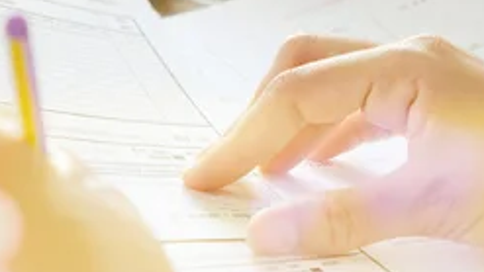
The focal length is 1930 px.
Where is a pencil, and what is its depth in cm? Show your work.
Pixel: (26, 81)
Edges: (14, 16), (40, 149)
Span in pixels = √((40 - 14)² + (149 - 16)²) = 136 px
Physical span ≈ 4.0 cm
Depth = focal length · physical span / span in pixels = 1930 · 4.0 / 136 = 56.8 cm
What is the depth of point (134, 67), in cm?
74.4
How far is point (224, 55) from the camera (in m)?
0.78
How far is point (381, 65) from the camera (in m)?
0.72
